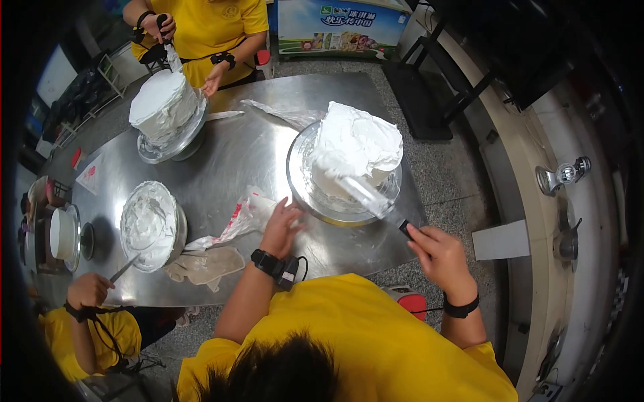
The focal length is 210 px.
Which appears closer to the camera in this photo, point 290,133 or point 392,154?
point 392,154

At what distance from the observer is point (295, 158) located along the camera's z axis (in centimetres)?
48.2

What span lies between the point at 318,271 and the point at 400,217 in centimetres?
29.3

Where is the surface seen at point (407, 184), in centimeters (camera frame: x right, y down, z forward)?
(26.2, -6.7, 64.2)

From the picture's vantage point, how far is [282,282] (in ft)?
1.215

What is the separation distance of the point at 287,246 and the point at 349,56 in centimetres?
195.5

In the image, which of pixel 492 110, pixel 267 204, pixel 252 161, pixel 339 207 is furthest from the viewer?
pixel 492 110

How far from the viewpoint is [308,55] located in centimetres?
160.3

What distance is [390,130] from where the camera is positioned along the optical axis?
15.79 inches

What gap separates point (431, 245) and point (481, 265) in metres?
1.642

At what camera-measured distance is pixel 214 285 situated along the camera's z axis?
493 millimetres

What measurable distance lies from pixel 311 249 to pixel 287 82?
2.076ft

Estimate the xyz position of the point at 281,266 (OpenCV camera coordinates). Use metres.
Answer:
(-0.092, 0.124, 0.390)

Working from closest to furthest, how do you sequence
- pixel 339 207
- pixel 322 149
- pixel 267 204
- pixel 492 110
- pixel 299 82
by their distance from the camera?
1. pixel 322 149
2. pixel 339 207
3. pixel 267 204
4. pixel 299 82
5. pixel 492 110

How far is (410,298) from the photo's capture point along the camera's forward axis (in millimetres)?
1034

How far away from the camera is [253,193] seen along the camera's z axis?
0.508 m

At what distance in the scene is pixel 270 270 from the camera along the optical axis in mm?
372

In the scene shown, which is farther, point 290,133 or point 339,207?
point 290,133

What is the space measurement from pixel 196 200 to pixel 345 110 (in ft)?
1.667

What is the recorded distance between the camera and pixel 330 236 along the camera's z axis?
580 mm

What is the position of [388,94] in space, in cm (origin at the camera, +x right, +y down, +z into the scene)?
(56.4, -102.8, 166.4)

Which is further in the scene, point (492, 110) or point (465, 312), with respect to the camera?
point (492, 110)

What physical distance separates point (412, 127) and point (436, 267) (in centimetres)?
161.1
